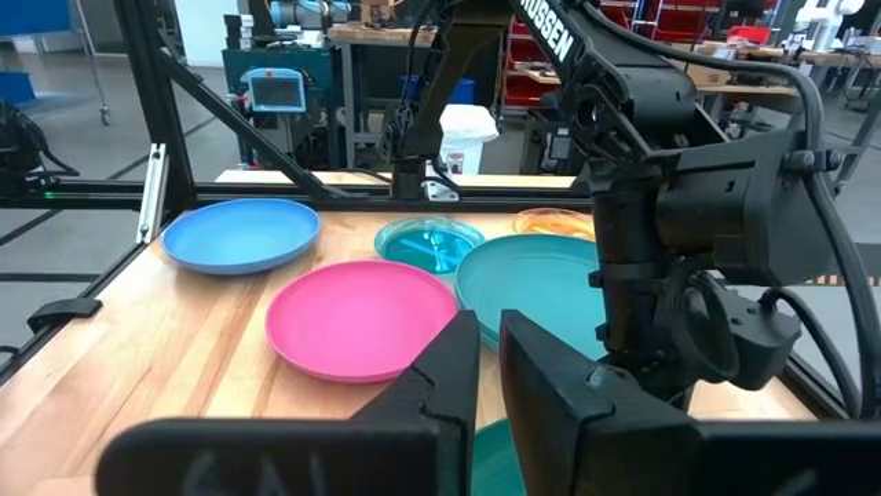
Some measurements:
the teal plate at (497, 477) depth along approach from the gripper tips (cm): 14.4
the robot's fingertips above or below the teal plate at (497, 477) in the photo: above
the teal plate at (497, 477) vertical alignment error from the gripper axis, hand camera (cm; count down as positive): 20.5
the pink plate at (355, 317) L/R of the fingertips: left
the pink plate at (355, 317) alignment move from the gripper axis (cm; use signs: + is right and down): -10.4, 17.8
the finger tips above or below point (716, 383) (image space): above
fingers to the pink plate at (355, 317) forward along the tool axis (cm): 32.6
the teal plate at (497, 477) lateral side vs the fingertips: right
